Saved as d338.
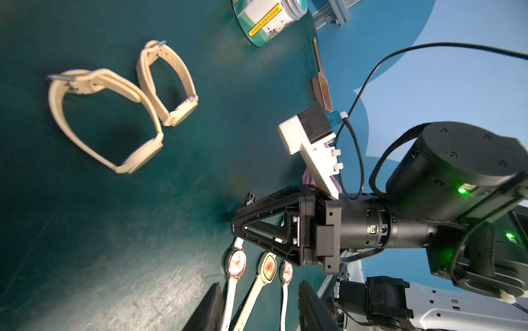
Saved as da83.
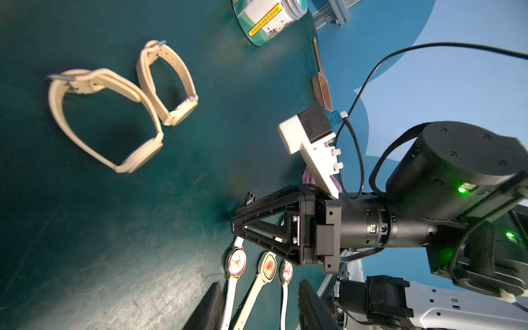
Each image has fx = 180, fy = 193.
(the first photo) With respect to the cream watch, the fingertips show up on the right side of the frame.
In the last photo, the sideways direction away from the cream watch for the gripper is right.
